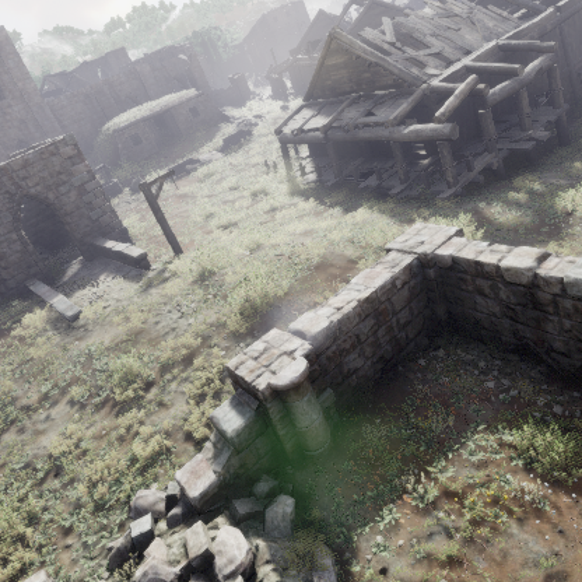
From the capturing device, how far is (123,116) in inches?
1292

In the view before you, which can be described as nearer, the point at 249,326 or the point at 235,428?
the point at 235,428

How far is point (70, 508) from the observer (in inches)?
368

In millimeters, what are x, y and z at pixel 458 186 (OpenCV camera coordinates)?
(6146, -3887, 16147)

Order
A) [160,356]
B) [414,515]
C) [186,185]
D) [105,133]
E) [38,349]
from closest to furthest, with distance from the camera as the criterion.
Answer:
[414,515], [160,356], [38,349], [186,185], [105,133]

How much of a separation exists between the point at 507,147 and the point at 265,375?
1444 cm

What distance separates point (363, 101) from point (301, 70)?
2400cm

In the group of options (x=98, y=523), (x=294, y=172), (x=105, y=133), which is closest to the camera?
(x=98, y=523)

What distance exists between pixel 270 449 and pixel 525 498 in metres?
4.23

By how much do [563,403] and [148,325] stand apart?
10.7 meters

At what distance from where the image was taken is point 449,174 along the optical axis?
1609 cm

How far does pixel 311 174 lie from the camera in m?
23.9

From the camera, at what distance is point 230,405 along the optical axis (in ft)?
28.5

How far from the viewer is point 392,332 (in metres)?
10.1

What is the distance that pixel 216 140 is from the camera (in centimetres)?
3196

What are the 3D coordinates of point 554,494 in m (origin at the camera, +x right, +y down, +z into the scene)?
(4.04, 3.07, 7.28)

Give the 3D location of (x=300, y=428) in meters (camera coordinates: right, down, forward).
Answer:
(0.16, 2.46, 8.52)

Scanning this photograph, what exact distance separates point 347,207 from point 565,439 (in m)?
12.9

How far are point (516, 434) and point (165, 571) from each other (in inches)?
235

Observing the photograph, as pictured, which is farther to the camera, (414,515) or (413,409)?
(413,409)

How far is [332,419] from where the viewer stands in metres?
9.24

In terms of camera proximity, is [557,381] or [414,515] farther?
[557,381]

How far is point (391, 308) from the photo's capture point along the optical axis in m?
9.86
